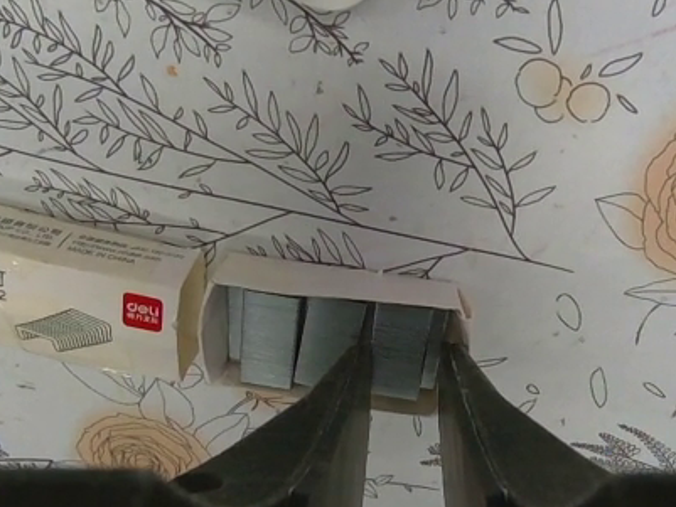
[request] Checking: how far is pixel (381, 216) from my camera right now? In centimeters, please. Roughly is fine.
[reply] 14
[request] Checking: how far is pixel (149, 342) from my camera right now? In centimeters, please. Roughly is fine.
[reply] 15
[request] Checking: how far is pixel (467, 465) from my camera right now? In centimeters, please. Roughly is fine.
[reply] 9
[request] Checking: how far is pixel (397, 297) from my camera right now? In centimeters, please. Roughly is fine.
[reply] 15
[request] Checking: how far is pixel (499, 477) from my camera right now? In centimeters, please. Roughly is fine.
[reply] 7
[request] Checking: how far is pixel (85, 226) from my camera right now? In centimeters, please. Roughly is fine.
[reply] 16
